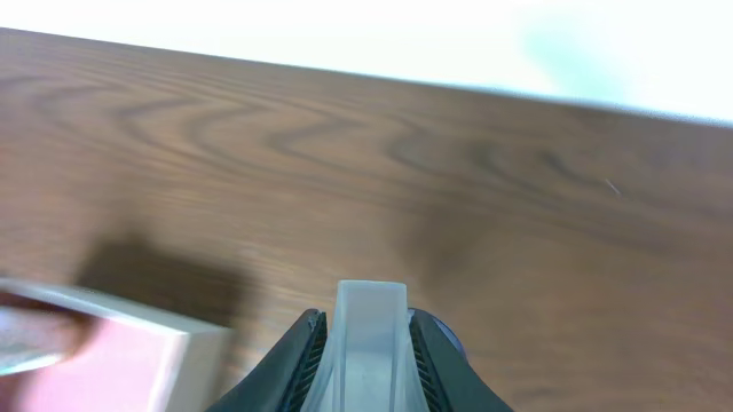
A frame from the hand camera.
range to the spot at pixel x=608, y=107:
41.2 cm
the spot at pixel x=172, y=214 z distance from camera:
41.0 cm
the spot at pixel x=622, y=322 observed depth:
35.0 cm
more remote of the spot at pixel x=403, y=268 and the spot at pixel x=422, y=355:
the spot at pixel x=403, y=268
